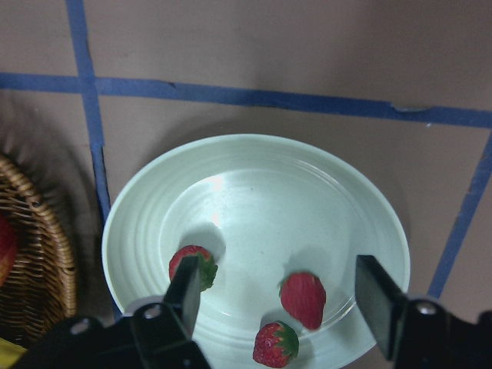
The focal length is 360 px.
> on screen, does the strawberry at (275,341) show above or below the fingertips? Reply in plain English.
In the picture, the strawberry at (275,341) is below the fingertips.
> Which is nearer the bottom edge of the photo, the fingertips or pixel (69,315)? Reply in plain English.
Pixel (69,315) is closer to the bottom edge than the fingertips.
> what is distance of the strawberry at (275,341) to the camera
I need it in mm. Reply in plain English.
256 millimeters from the camera.
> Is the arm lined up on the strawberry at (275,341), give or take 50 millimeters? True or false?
false
